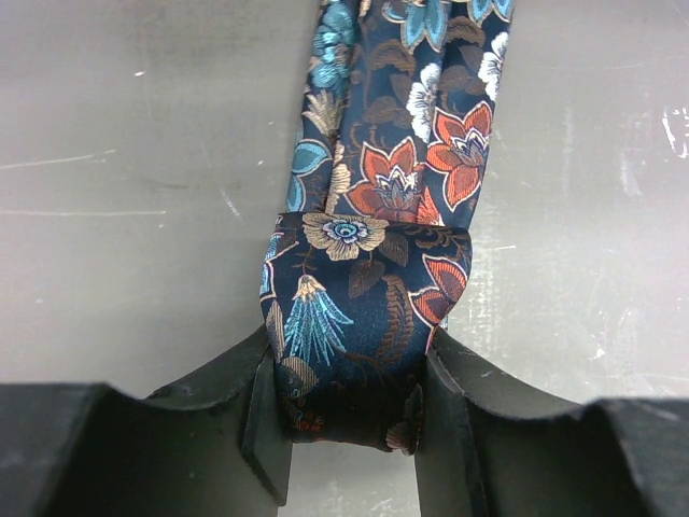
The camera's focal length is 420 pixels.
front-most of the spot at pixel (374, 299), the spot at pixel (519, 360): The spot at pixel (374, 299)
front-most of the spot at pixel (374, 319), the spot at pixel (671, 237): The spot at pixel (374, 319)
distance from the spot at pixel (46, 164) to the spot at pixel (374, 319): 13.1 centimeters
